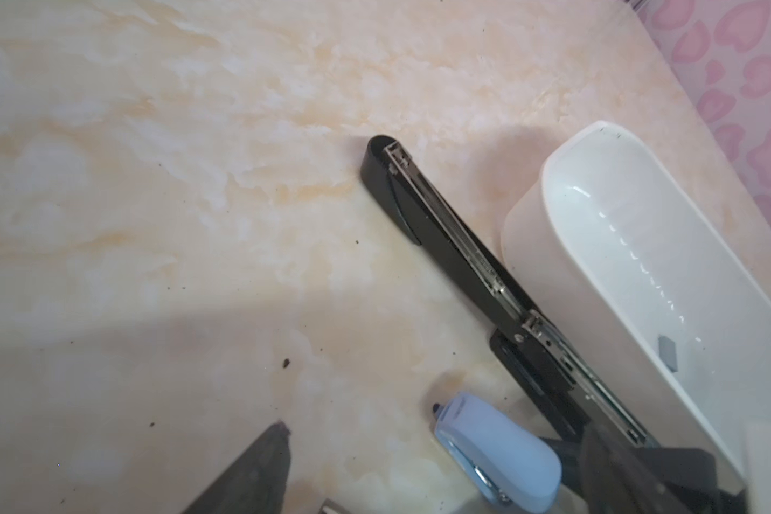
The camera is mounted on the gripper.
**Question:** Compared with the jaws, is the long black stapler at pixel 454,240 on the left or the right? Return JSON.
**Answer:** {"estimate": "right"}

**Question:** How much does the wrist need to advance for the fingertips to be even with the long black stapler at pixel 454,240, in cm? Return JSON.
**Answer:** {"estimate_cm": 13.3}

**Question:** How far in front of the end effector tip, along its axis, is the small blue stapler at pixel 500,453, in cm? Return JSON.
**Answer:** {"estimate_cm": 4.6}

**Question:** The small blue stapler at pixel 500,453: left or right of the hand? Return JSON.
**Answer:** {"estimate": "right"}

